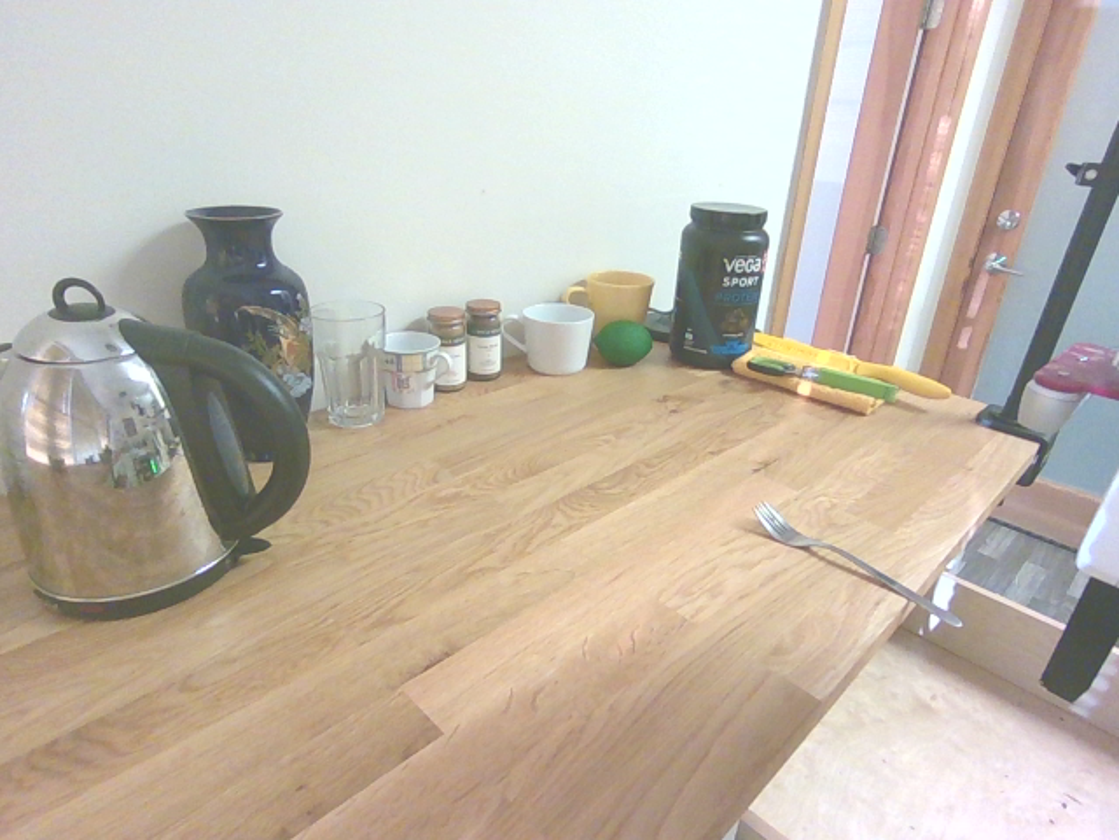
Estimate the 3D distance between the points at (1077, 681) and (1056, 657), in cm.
1.6
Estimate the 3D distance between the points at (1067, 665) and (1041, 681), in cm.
2.1
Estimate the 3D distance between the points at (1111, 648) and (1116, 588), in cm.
3.8
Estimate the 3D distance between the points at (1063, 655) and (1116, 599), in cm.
5.0
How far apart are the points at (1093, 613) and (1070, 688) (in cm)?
5.5
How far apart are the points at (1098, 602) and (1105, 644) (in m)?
0.025
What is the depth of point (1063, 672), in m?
0.378
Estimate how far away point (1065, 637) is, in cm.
36.9
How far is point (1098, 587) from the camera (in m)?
0.347
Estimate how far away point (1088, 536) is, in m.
0.313
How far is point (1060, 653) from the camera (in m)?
0.375
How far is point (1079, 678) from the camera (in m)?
0.372
